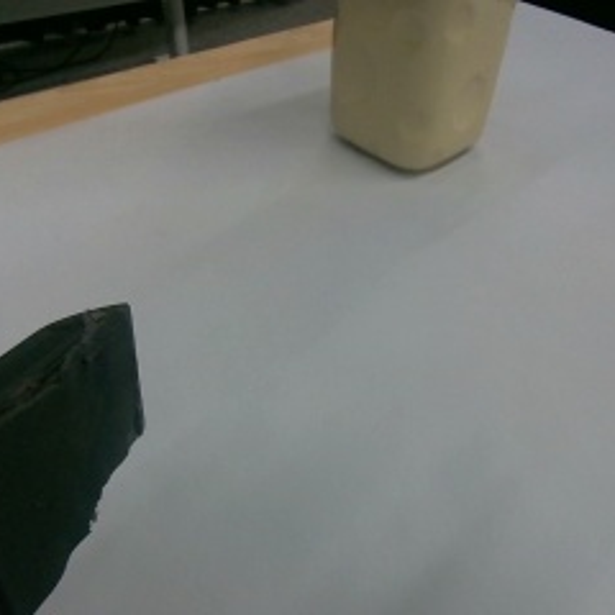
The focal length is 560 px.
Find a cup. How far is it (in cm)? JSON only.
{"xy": [416, 80], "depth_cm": 29.5}
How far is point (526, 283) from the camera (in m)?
0.277
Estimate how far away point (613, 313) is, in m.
0.267
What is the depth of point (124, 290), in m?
0.248
